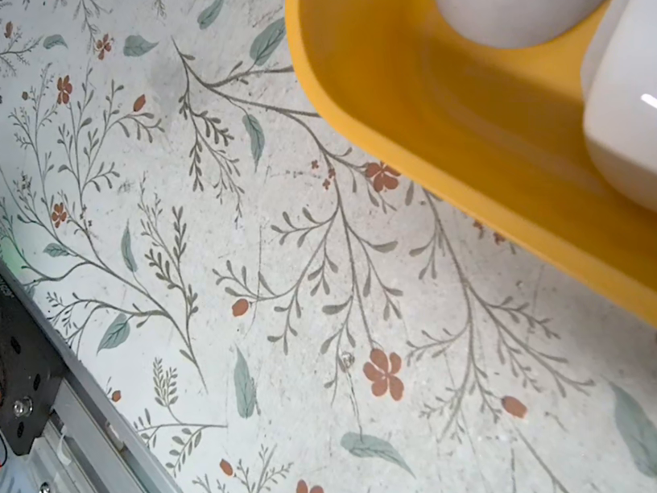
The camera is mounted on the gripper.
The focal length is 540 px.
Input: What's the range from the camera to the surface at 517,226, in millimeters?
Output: Looks like 125 millimetres.
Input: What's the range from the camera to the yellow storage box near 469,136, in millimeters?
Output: Looks like 194 millimetres.
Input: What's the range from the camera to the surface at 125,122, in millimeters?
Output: Looks like 314 millimetres.
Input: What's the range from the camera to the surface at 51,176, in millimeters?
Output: Looks like 353 millimetres.
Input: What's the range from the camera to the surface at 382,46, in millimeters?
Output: Looks like 194 millimetres.
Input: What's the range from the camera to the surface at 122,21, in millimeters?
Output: Looks like 322 millimetres.
